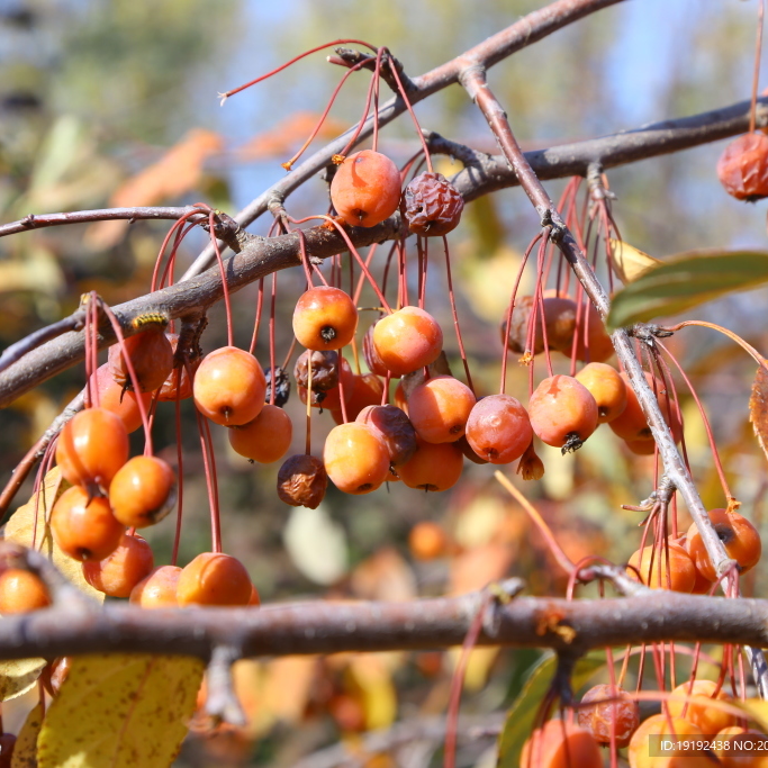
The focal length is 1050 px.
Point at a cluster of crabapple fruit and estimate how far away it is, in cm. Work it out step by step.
Position in the image: (128, 496)
Endpoints: (118, 595), (144, 333)
Apparent size = sqrt((144 - 118)^2 + (595 - 333)^2) = 263 px
Actual size ≈ 4.6 cm
Distance from the camera = focal length * actual size / apparent size = 1050 * 4.6 / 263 = 18.4 cm
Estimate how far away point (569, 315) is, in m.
0.245
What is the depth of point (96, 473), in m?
0.174
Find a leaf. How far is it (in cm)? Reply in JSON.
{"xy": [697, 281], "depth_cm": 15.3}
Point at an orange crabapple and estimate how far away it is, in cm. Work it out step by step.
Position in the image: (92, 448)
Endpoints: (77, 484), (107, 412)
Apparent size = sqrt((107 - 77)^2 + (484 - 412)^2) = 78 px
Actual size ≈ 1.3 cm
Distance from the camera = focal length * actual size / apparent size = 1050 * 1.3 / 78 = 17.5 cm
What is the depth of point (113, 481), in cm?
17.5
